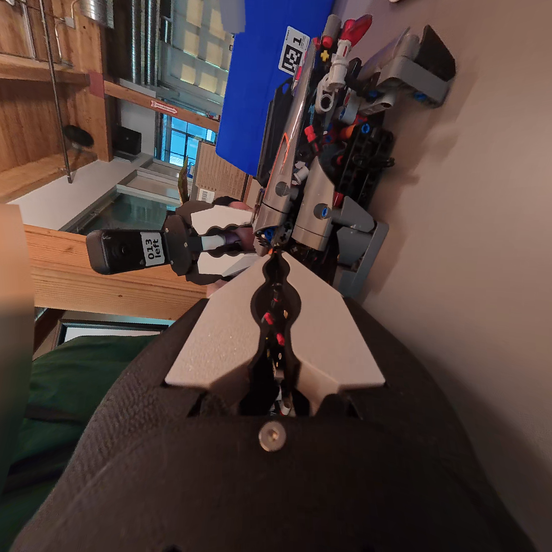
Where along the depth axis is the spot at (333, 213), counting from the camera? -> 0.123 m
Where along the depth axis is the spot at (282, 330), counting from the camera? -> 0.170 m
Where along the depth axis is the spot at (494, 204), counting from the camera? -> 0.085 m
